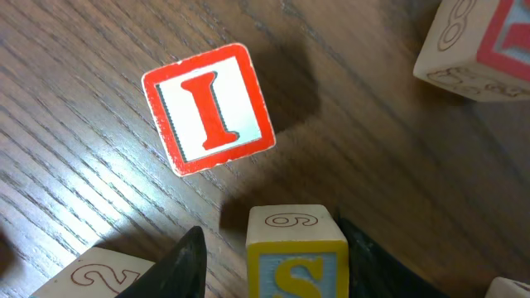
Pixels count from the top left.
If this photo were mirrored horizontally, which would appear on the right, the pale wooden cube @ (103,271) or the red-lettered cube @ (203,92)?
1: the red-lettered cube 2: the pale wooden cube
2
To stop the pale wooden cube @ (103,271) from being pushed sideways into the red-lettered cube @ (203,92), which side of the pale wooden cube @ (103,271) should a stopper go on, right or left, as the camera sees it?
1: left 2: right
2
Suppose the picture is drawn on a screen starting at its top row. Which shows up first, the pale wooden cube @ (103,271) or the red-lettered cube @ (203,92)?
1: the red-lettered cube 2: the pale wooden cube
1
